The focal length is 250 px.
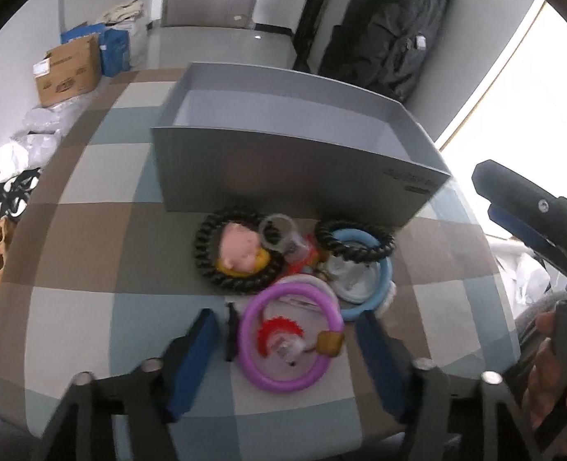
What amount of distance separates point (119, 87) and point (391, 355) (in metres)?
0.348

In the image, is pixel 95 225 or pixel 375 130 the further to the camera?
pixel 375 130

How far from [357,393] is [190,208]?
0.147 meters

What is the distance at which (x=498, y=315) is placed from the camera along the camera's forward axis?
16.8cm

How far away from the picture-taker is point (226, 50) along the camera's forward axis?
1.380 meters

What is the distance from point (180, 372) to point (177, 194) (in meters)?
0.102

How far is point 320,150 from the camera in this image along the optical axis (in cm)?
12.3

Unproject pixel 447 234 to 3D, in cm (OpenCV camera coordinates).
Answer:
(15.7, 0.1, 20.6)

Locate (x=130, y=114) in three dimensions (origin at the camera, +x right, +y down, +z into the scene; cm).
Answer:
(-14.7, -11.6, 19.5)

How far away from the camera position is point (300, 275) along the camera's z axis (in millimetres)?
133

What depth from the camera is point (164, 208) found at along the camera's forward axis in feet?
0.492

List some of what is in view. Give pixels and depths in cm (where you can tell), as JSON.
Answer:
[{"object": "cardboard carton", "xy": [66, 72]}, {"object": "grey box", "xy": [286, 176], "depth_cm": 13.8}, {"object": "bright window", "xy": [533, 94]}, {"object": "purple ring", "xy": [293, 337]}, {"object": "light blue ring", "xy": [385, 275]}, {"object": "checked tablecloth", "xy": [80, 234], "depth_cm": 12.3}]

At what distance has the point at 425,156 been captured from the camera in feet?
0.545

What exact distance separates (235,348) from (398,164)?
0.131 metres

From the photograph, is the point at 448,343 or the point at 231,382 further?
the point at 448,343

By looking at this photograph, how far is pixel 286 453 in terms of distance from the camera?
88mm

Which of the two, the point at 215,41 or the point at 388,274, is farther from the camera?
the point at 215,41

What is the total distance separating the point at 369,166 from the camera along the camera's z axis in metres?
0.134
